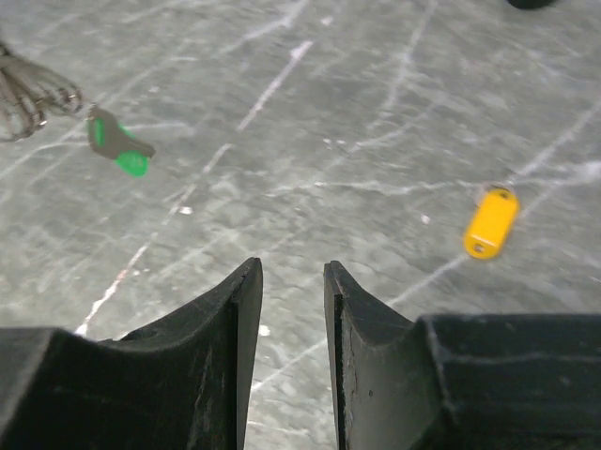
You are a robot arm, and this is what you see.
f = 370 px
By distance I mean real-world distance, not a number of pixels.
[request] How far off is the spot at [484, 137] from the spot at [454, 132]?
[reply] Approx. 2.0 centimeters
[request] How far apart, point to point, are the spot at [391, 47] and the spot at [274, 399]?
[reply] Approx. 27.4 centimeters
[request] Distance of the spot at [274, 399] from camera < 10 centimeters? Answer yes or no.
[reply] No
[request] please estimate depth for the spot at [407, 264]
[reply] Approx. 24.0 centimeters
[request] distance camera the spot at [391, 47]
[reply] Approx. 29.4 centimeters
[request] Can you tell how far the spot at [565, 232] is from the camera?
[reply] Approx. 22.6 centimeters
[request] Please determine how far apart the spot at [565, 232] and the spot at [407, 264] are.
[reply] Approx. 9.8 centimeters
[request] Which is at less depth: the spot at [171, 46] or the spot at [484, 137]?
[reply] The spot at [484, 137]
